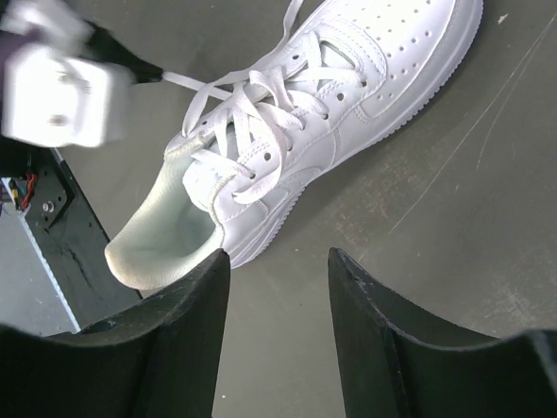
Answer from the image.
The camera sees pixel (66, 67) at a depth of 0.17 m.
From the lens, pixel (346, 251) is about 0.28 m away.
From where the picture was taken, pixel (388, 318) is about 0.08 m away.
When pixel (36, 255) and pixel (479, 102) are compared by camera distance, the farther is pixel (36, 255).
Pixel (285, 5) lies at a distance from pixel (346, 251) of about 0.20 m.
